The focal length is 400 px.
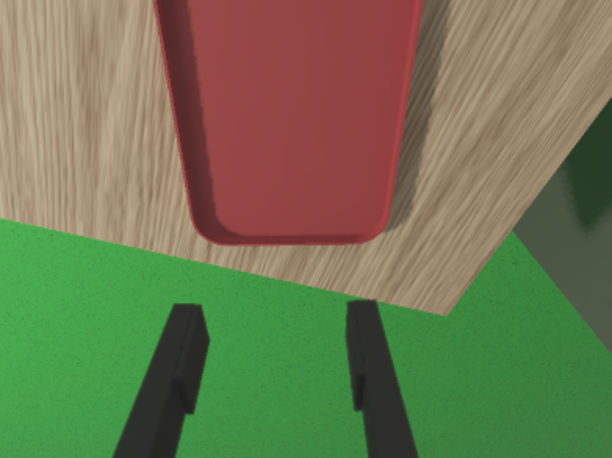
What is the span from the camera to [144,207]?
37.1 cm

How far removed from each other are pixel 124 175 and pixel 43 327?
1.583 metres

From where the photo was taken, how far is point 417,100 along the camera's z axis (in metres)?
0.323

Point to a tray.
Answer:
(288, 67)

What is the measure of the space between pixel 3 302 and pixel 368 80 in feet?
5.674

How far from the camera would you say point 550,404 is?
6.743 feet

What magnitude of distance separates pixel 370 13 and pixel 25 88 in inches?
10.56

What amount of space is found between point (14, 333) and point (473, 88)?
6.252ft

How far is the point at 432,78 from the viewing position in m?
0.313

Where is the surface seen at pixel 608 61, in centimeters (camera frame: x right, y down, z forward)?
(23.6, -13.1, 31.1)

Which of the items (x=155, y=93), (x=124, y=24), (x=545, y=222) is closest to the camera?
(x=124, y=24)

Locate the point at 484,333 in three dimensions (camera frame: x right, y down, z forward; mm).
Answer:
(754, 441, 1718)

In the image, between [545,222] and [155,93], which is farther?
[545,222]

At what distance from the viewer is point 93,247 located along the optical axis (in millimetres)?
1372

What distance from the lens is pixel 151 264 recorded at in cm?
142.7

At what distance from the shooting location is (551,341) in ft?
5.795

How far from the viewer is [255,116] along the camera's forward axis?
0.322m

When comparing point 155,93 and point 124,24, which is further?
point 155,93
